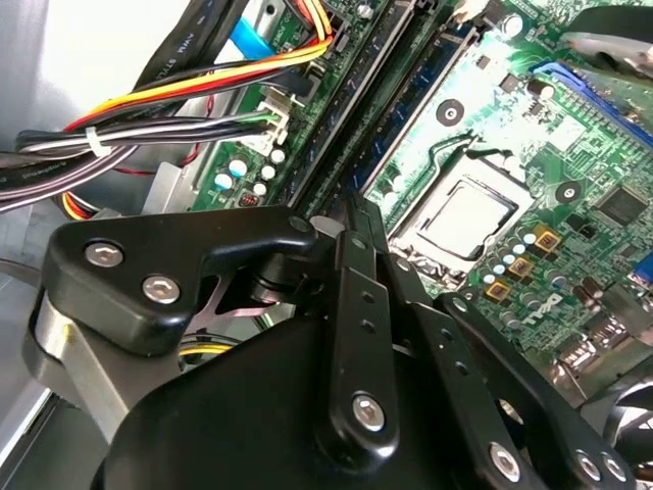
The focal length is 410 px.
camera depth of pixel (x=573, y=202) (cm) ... 19.8
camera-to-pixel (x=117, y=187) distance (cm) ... 20.3
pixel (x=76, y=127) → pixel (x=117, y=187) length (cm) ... 8.8
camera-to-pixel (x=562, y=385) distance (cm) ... 25.1
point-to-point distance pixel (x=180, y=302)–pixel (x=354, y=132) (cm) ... 12.4
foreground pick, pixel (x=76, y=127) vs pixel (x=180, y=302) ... pixel (x=180, y=302)
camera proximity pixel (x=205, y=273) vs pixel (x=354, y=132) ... pixel (x=205, y=273)
